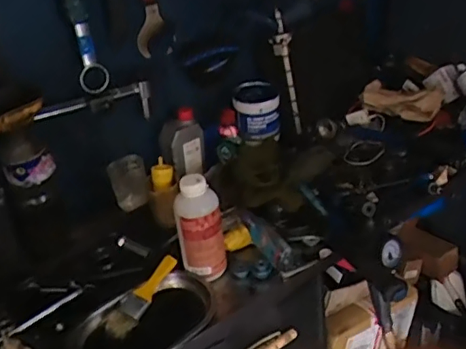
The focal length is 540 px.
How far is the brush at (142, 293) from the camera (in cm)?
86.0
